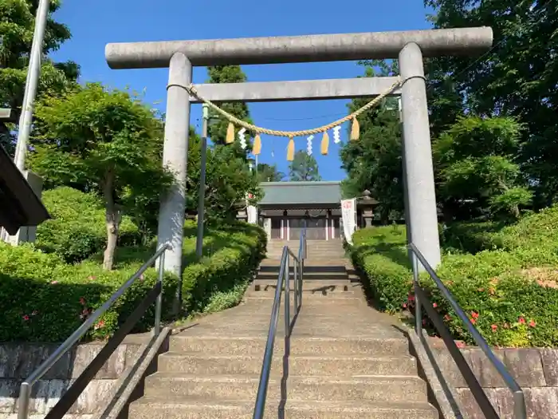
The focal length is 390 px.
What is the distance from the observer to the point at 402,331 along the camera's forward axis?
4.10 metres

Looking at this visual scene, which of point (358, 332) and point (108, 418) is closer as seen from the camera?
point (108, 418)

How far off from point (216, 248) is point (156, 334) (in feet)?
11.7

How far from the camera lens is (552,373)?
11.0 feet

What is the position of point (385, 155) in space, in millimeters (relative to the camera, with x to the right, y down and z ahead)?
(2959, -1507, 10891)

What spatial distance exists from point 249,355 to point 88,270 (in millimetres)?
2231

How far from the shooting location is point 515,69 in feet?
33.6

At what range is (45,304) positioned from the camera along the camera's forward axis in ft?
12.3

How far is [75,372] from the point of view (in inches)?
138

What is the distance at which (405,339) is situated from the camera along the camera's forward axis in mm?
3775

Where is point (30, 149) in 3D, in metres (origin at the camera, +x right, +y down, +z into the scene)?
(-6.16, -1.48, 9.72)

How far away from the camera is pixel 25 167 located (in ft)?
24.4

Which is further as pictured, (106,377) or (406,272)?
(406,272)

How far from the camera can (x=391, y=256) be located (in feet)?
21.0

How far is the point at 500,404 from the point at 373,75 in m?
13.3

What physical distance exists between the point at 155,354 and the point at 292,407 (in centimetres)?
141

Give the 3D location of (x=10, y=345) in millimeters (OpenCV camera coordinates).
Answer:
(-2472, 1249, 3609)

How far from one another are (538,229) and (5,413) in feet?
24.4

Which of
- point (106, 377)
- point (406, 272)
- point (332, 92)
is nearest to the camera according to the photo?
point (106, 377)

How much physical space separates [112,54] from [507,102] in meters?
10.6

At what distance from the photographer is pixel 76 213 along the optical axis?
1020 centimetres

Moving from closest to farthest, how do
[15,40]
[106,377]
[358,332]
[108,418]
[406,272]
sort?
[108,418] → [106,377] → [358,332] → [406,272] → [15,40]
